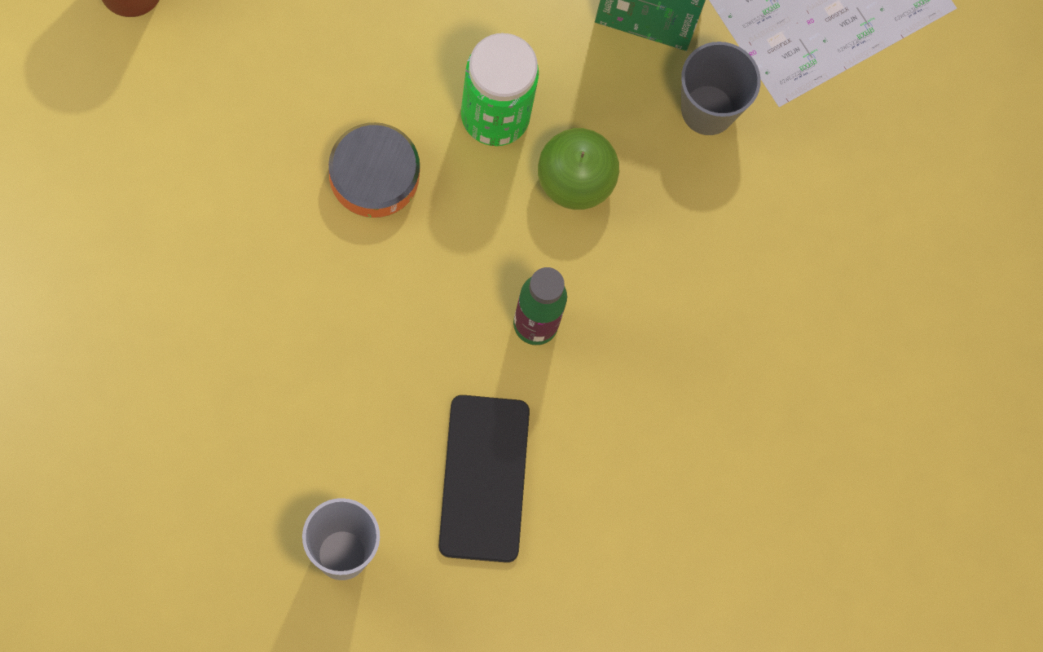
the depth at the can located at <374, 169>? (Unit: centimeters) A rough figure will do. Write numbers in words. Answer: Two hundred six centimetres
The spot at pixel <77, 231> — depth? (Unit: centimeters) A rough figure will do. Write numbers in words. Answer: Two hundred six centimetres
Does the spot at pixel <745, 257> lie beyond 90 centimetres of the camera? Reply YES or NO. Answer: YES
How far away from the viewer does the phone located at <484, 478> sit? (Unit: centimeters) A rough figure will do. Write numbers in words. Answer: Two hundred two centimetres
Depth reading at the cup located at <341, 538>? (Unit: centimeters) A rough figure will do. Write numbers in words. Answer: Two hundred centimetres
Estimate how far from the lens the spot at pixel <764, 64> is. (Unit: centimeters) A rough figure will do. Write numbers in words. Answer: Two hundred fifteen centimetres
What's the 3D distance the spot at pixel <797, 28> to the cup located at <341, 538>? (Unit: centimeters) A rough figure will do. Write numbers in words. Answer: Sixty-seven centimetres
